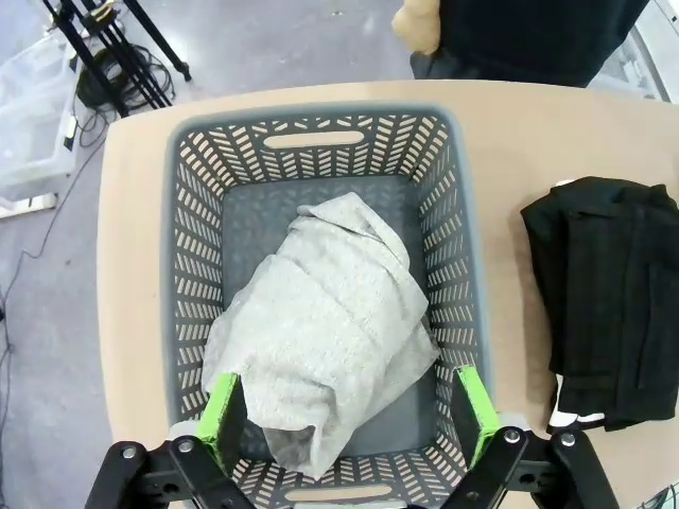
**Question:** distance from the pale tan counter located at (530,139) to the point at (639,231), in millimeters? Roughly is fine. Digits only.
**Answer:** 178

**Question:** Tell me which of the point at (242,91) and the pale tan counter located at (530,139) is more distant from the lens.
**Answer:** point at (242,91)

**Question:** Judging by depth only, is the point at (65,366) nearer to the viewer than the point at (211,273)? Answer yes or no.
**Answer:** No.

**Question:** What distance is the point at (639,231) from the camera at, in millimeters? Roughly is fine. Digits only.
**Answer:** 285

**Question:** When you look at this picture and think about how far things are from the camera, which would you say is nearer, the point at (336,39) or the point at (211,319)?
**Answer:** point at (211,319)

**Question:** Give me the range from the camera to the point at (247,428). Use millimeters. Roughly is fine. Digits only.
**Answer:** 343

